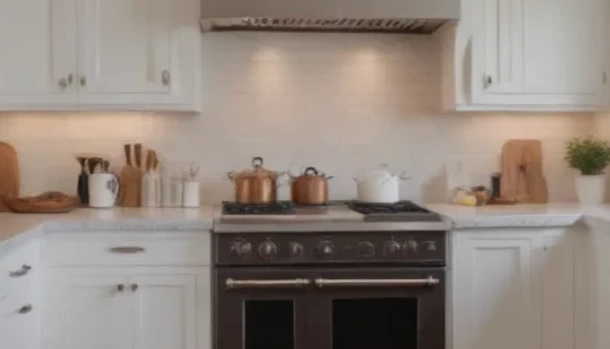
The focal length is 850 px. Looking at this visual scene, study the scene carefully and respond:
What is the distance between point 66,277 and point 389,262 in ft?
4.34

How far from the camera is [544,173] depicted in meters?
4.33

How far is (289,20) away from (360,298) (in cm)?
130

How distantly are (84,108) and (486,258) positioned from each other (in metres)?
1.90

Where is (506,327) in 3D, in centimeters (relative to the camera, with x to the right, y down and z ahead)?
(85, 65, 357)

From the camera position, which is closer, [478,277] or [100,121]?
[478,277]

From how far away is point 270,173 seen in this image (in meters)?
4.02

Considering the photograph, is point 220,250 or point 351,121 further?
point 351,121

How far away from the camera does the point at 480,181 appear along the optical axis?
4294 mm

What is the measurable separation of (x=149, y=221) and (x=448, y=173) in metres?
1.59

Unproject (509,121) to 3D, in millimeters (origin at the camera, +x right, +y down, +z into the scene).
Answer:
(1041, -269, 4304)

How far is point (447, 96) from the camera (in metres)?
4.09

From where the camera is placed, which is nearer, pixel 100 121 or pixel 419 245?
pixel 419 245

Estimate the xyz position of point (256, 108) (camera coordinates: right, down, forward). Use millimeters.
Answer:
(-240, -325, 4240)

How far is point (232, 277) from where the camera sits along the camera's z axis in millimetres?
3502

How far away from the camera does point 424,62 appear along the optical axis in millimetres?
4267

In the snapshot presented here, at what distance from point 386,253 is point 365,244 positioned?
10 centimetres

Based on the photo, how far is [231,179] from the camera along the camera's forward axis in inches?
163

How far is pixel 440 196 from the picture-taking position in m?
4.30

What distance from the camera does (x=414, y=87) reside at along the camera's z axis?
14.0ft

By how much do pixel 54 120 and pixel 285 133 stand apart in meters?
1.12
